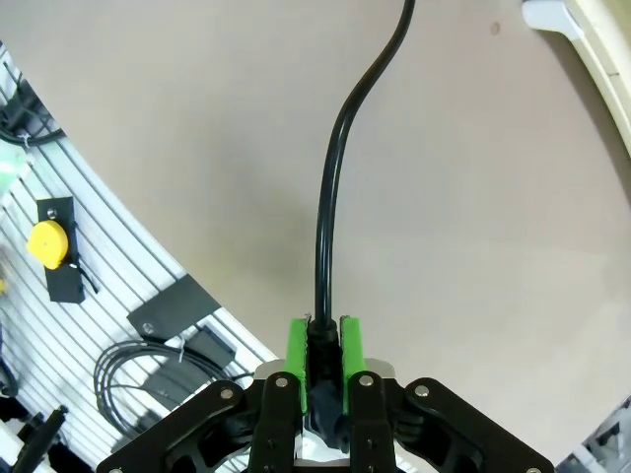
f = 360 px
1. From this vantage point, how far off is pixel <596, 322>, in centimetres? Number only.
34.3
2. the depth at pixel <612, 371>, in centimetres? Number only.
37.1
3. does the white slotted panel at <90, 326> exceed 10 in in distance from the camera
Yes.
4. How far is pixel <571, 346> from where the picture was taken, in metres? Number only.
0.346
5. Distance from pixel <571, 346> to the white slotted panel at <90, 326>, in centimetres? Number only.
64.6
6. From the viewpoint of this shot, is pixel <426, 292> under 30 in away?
Yes.
